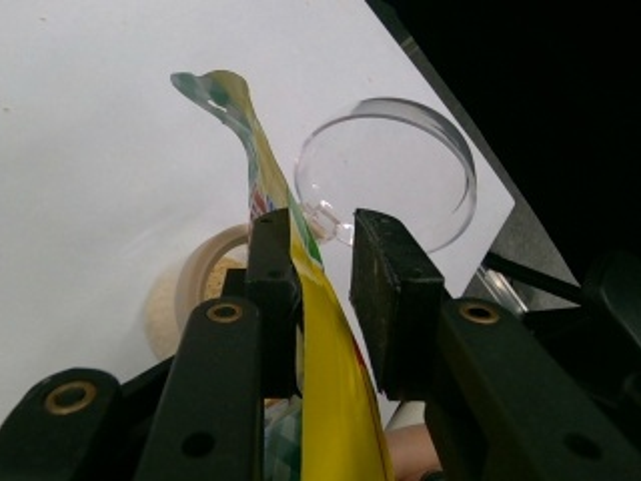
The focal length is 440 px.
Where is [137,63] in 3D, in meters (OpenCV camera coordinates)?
(-0.130, -0.126, 0.296)

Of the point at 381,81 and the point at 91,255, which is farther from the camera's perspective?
the point at 381,81

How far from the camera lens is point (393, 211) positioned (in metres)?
0.209

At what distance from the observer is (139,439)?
0.062 meters

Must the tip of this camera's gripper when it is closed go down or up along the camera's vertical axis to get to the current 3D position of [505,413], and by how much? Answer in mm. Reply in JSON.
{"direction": "down", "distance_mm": 19}

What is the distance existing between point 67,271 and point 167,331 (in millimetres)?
70

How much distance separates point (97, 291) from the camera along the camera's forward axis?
0.251 meters

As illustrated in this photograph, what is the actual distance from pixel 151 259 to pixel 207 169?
0.256 feet

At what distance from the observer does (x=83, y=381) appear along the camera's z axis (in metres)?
0.060

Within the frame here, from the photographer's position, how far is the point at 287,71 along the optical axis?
0.368 metres

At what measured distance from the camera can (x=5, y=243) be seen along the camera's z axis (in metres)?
0.230

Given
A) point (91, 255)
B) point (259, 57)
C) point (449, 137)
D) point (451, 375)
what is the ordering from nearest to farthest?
1. point (451, 375)
2. point (449, 137)
3. point (91, 255)
4. point (259, 57)

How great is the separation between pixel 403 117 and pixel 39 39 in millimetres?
247

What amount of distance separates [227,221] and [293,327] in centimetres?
23.5

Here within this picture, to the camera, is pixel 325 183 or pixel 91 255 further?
pixel 91 255

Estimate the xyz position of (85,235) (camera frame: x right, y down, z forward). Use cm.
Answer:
(-14.4, -0.3, 25.4)

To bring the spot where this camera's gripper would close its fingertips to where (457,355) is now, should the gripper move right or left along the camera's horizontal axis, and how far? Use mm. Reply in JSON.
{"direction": "right", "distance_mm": 22}

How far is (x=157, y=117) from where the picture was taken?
11.65 inches

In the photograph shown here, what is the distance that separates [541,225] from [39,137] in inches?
55.20

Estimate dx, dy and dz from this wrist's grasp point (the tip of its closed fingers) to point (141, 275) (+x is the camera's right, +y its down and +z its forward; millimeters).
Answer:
(-113, 20, 155)

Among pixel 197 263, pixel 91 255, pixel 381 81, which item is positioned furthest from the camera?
pixel 381 81

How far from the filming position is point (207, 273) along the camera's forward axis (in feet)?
0.650

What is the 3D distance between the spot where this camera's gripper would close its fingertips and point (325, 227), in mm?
113

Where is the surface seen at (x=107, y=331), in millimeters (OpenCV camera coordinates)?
(-128, 55, 249)

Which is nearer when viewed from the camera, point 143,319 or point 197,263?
point 197,263

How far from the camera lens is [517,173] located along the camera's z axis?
126.5 centimetres

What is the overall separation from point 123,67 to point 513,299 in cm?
142.9
